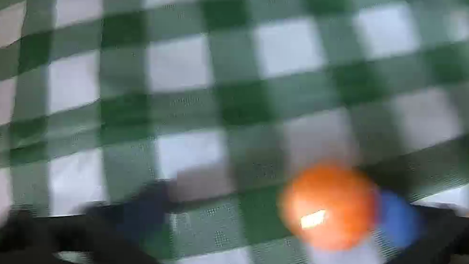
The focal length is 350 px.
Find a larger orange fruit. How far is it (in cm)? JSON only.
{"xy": [329, 206], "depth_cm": 13.5}
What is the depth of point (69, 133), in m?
0.16
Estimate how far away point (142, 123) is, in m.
0.16
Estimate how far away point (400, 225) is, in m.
0.12
